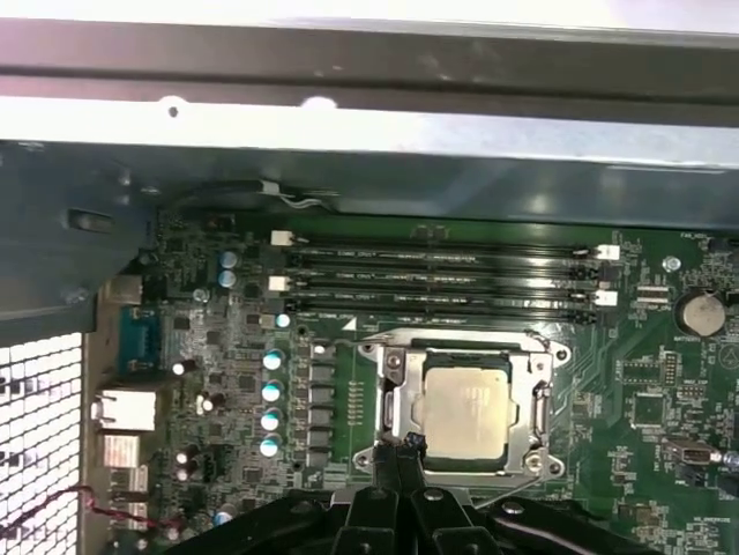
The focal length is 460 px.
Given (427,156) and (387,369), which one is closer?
(427,156)

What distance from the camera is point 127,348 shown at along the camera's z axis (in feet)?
0.70

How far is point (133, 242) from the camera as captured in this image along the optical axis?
170 millimetres

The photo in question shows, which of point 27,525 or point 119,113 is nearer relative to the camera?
point 119,113

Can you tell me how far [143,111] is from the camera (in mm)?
72

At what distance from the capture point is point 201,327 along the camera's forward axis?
22.4cm

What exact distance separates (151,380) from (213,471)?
0.173 ft

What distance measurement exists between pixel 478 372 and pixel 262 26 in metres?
0.18

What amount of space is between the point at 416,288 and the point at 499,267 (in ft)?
0.14

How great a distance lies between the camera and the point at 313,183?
0.575 feet

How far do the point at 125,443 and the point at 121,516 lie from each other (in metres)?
0.04

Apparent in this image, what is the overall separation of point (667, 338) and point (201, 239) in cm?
23.5

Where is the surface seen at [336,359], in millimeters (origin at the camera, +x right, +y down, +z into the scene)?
(-15, 37, 224)

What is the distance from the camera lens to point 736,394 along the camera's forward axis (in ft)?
0.74

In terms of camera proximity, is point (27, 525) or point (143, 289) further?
point (143, 289)

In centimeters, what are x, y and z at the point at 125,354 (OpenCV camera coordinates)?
(-11.4, 3.3, 21.3)

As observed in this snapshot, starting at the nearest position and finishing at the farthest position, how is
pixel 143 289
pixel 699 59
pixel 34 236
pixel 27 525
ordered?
1. pixel 699 59
2. pixel 34 236
3. pixel 27 525
4. pixel 143 289

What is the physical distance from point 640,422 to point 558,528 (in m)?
0.16

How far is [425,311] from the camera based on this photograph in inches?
8.77

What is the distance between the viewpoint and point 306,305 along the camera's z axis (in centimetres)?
22.2

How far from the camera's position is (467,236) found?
0.22 m

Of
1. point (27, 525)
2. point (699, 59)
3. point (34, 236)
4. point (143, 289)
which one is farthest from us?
point (143, 289)

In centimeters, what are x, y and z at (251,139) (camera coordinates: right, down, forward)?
(-1.9, -2.3, 7.3)
